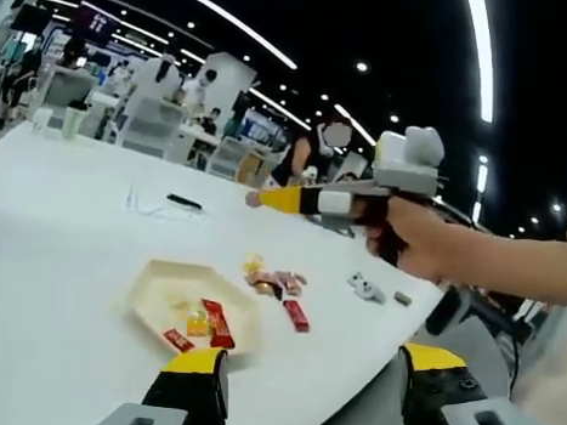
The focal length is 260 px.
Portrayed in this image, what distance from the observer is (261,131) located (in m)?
5.411

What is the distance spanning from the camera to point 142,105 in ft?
5.153

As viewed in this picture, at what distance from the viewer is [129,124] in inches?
61.92

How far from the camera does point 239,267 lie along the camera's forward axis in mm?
582

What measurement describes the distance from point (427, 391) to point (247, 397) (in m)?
0.280

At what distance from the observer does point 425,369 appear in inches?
2.81

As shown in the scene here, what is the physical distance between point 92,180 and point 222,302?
1.648 feet

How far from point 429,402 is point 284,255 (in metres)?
0.743

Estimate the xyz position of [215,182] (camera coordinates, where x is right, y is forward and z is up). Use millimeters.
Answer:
(-332, 1224, 147)

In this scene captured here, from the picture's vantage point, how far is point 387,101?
4.106m

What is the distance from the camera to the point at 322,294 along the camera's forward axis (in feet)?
2.154

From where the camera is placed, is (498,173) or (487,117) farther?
(498,173)

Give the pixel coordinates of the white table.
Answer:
(62, 236)

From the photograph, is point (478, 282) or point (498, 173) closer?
point (478, 282)

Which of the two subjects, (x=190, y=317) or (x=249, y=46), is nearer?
(x=190, y=317)

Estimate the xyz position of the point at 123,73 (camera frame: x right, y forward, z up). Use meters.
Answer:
(-3.213, 3.803, 2.765)

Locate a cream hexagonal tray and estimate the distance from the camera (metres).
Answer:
(153, 292), 0.349 metres

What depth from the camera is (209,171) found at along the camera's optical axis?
3027 millimetres

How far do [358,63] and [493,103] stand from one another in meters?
2.362
